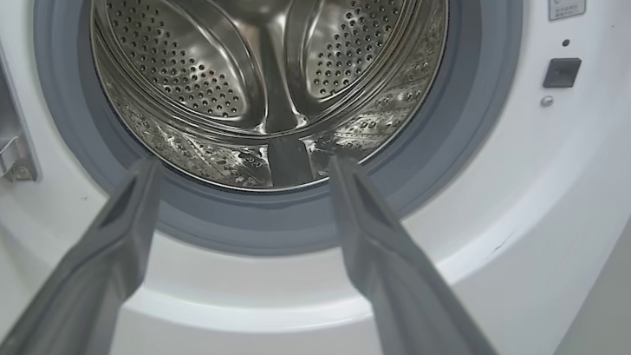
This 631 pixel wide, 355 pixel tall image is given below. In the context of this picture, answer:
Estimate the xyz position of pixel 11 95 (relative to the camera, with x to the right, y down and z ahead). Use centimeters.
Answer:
(-21.4, -5.7, 27.0)

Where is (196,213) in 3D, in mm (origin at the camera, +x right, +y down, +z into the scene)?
(-105, 32, 368)

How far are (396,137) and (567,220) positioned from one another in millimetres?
153

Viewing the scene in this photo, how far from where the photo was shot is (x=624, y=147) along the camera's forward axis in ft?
1.153

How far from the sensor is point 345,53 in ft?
2.274

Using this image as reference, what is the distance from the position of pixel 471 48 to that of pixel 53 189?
340 millimetres

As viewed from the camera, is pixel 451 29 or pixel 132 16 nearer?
pixel 451 29

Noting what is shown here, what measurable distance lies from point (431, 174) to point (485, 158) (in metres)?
0.045

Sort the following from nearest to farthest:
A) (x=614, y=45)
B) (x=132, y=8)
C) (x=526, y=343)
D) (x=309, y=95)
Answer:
1. (x=614, y=45)
2. (x=526, y=343)
3. (x=132, y=8)
4. (x=309, y=95)

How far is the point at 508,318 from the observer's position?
456 mm

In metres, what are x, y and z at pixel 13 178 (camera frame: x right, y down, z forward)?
(-0.237, 0.002, 0.306)

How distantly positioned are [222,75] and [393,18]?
28.7 cm

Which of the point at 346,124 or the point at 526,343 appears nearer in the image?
the point at 526,343

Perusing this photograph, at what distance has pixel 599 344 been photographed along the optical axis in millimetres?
713

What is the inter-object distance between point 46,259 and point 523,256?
1.351ft

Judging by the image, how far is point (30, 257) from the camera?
333mm

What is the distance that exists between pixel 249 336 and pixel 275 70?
0.420 metres

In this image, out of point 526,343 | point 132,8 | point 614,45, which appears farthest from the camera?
point 132,8

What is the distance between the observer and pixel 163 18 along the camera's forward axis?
0.620 metres

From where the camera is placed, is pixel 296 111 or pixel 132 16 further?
pixel 296 111

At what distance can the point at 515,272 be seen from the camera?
0.417 m

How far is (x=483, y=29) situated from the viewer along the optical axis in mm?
301

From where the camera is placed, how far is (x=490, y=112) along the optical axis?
33.9cm
